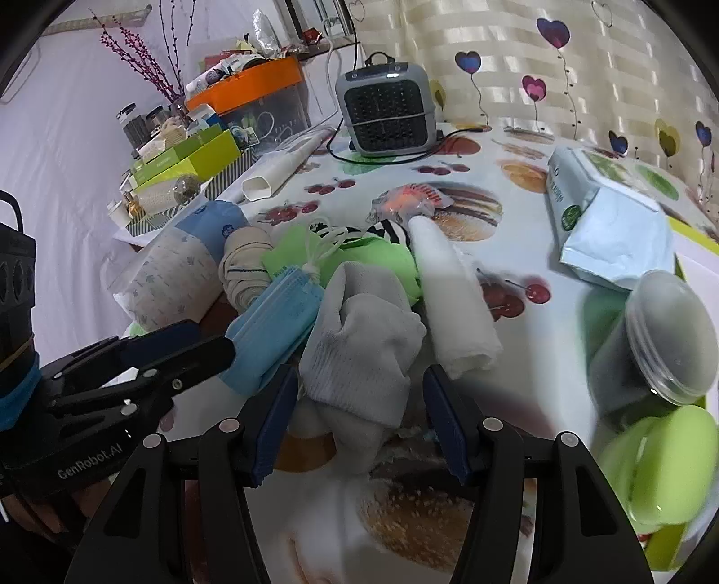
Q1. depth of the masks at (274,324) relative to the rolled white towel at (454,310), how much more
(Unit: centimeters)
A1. 2.3

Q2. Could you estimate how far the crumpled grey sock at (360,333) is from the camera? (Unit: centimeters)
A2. 10.9

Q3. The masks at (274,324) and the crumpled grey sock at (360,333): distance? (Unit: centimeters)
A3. 6.7

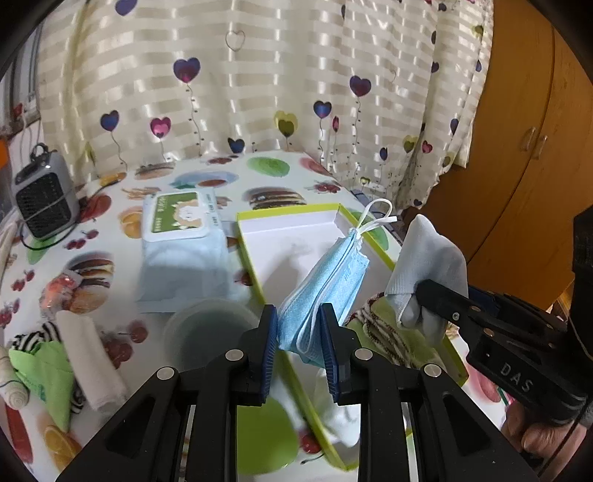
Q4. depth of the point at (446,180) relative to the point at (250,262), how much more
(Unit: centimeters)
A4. 54.0

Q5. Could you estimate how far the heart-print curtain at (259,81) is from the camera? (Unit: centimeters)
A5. 41.0

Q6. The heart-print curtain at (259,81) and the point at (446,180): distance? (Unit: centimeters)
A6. 78.3

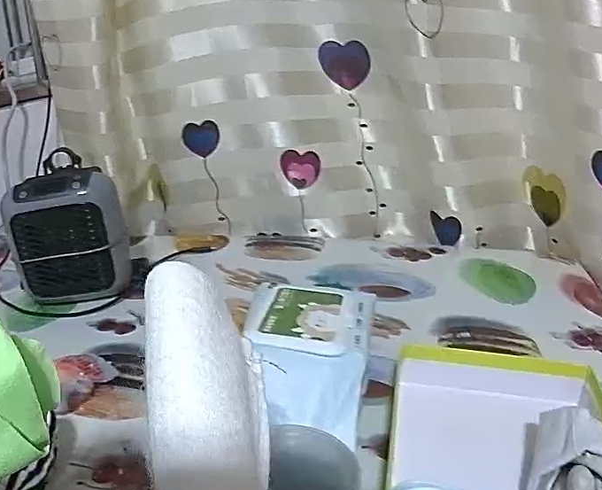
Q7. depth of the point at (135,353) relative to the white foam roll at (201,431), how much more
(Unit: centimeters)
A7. 32.7

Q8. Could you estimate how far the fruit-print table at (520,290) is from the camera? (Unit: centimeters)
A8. 54.3

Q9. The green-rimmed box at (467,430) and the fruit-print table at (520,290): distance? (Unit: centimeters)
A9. 24.5

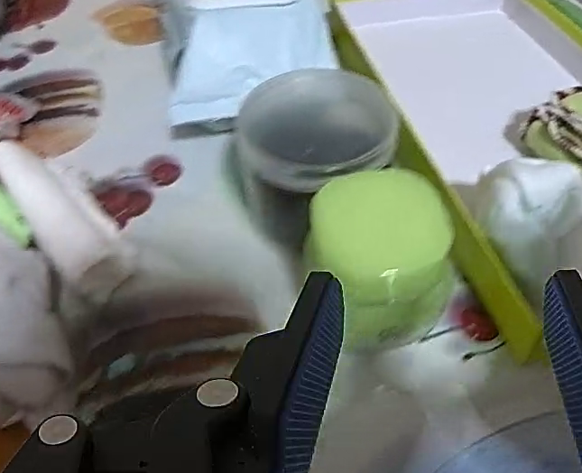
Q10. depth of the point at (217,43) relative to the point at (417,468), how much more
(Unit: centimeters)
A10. 8.7

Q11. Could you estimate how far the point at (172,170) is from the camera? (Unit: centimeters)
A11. 30.4

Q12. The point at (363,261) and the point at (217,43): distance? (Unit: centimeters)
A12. 15.9

